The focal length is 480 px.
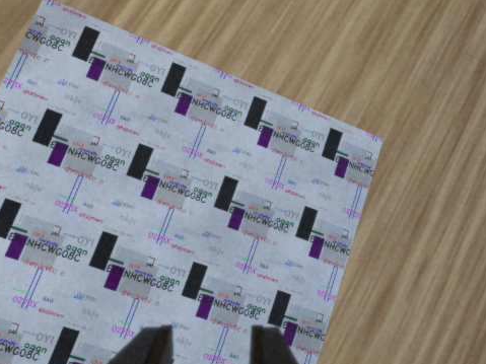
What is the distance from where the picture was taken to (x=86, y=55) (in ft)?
0.863

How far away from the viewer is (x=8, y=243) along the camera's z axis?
0.249 metres

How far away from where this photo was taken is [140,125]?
0.265 metres

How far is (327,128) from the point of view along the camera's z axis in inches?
11.24

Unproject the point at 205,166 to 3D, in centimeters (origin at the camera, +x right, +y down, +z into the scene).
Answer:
(-2.1, -0.9, 27.0)

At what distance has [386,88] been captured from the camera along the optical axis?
0.296 m

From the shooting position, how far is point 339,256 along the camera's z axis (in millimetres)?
280

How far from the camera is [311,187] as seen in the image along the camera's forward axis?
11.05 inches

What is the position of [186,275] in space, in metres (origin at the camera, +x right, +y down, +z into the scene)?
(-0.030, 0.050, 0.263)

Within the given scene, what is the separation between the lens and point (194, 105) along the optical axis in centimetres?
27.2

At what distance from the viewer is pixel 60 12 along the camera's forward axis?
262 millimetres

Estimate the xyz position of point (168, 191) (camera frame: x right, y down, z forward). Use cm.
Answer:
(-4.0, 0.5, 26.5)
